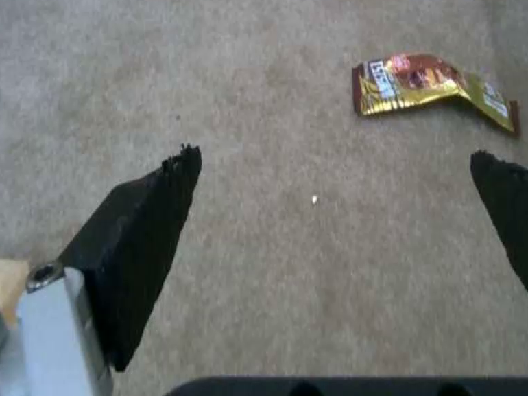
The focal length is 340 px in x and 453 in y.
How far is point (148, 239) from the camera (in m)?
0.086
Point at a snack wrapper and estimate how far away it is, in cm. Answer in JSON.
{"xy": [426, 84], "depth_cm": 41.0}
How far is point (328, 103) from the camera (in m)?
0.440
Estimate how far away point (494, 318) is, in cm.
30.5
